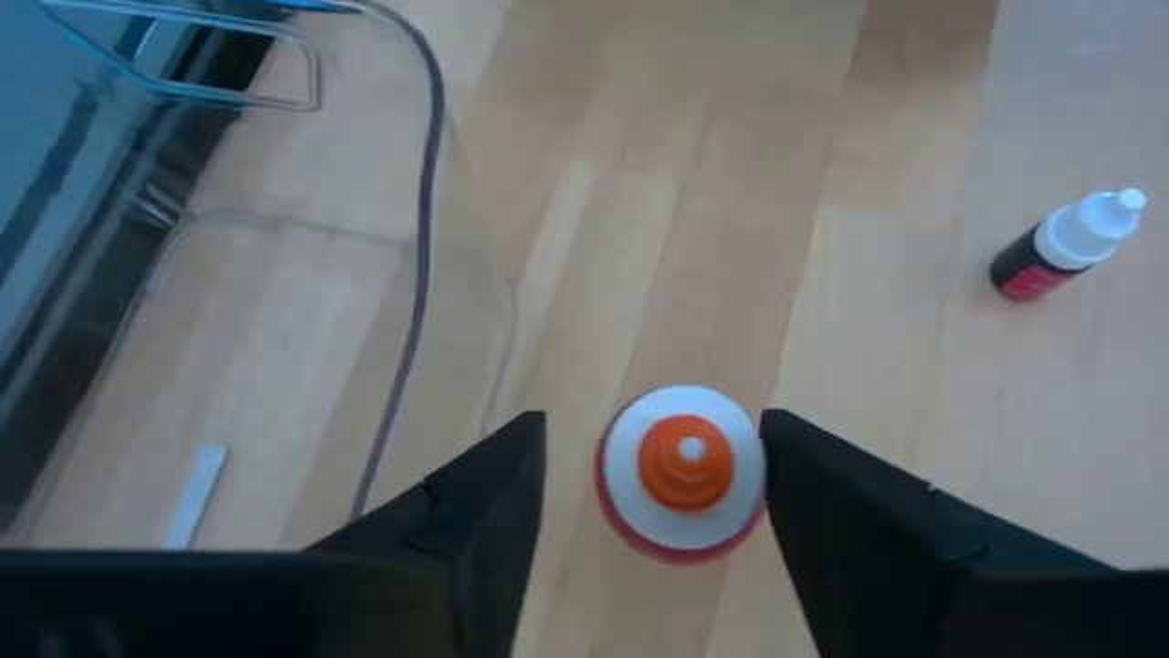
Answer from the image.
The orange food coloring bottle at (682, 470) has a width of 2.8 cm.
